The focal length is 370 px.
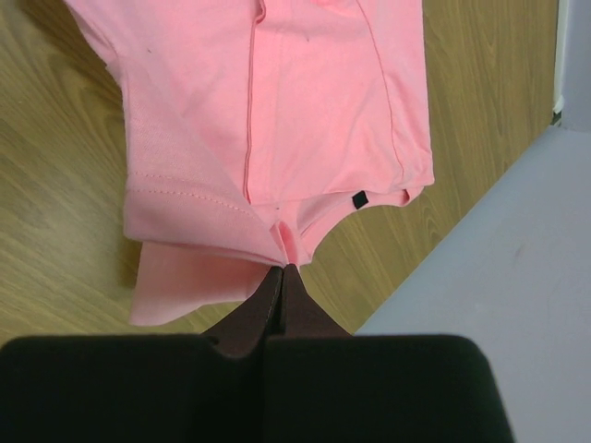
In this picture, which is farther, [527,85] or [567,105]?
[567,105]

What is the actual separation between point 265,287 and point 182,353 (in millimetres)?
83

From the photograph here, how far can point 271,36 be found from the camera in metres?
0.261

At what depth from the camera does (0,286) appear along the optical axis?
0.755 feet

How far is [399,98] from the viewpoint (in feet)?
1.171

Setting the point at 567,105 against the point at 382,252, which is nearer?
the point at 382,252

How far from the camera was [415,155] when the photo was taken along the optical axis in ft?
1.300

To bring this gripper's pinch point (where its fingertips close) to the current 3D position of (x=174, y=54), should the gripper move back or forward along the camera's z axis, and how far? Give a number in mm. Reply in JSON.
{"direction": "forward", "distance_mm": 83}

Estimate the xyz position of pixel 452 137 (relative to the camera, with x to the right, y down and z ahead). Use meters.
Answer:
(0.190, -0.106, 0.443)

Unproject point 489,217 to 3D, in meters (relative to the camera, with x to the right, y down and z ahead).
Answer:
(0.289, -0.010, 0.544)

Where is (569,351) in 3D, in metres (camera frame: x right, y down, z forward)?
(0.323, 0.151, 0.428)

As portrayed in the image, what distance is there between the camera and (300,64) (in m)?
0.283

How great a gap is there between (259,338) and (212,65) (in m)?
0.222

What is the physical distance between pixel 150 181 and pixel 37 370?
0.358ft

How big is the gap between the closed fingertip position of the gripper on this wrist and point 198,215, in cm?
4.1

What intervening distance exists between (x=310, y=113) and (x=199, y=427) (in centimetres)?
29.2

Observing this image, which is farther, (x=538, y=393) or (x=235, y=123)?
(x=538, y=393)

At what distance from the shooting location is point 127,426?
0.029 meters

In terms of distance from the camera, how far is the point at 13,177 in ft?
0.697

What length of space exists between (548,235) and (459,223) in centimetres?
12.1

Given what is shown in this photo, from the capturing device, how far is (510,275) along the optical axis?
0.497 m

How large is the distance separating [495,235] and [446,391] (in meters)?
0.571

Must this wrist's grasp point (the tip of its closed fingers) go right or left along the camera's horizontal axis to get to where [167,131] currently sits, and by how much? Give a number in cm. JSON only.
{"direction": "left", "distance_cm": 4.4}

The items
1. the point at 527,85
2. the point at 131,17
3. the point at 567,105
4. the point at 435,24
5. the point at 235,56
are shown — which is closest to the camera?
the point at 131,17

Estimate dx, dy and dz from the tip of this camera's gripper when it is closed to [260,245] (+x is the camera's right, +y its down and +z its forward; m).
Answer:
(-0.009, -0.011, -0.002)

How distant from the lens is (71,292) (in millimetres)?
256

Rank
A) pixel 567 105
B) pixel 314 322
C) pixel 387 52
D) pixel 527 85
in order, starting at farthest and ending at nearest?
pixel 567 105, pixel 527 85, pixel 387 52, pixel 314 322
